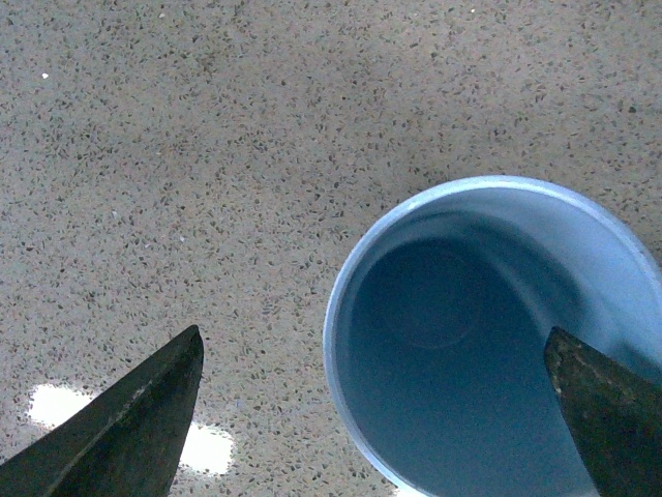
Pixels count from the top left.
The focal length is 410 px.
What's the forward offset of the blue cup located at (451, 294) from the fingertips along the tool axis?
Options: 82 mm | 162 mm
82 mm

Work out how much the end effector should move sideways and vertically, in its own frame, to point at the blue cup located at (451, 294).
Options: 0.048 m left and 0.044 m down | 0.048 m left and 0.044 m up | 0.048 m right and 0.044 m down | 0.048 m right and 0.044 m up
0.048 m right and 0.044 m down

